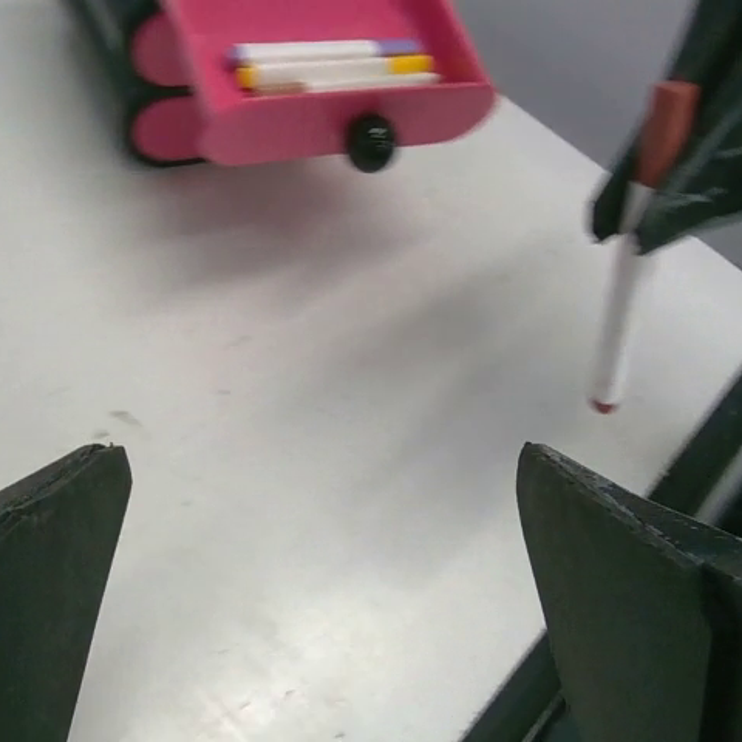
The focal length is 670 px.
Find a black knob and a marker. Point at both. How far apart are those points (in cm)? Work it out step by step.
Black knob: at (368, 146), depth ≈ 34.8 cm
Marker: at (246, 54), depth ≈ 36.4 cm
Offset across the image ≈ 8.6 cm
Depth offset = 36.4 − 34.8 = 1.6 cm
Total distance = √(offset across the image² + depth offset²) = √(8.6² + 1.6²) = 8.7 cm
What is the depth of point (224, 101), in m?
0.358
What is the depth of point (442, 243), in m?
0.504
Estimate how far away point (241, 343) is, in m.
0.411
